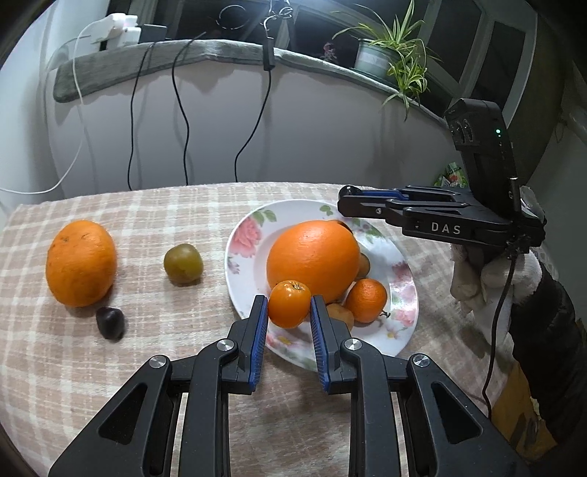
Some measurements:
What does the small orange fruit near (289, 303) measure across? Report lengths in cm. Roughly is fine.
Approx. 2 centimeters.
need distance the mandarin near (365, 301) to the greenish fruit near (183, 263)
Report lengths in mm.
Approx. 145 millimeters.
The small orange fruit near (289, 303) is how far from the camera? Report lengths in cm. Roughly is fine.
Approx. 11 centimeters.
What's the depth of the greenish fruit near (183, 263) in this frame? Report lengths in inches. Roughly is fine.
Approx. 6 inches.
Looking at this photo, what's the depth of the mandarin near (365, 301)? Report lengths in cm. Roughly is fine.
Approx. 16 centimeters.
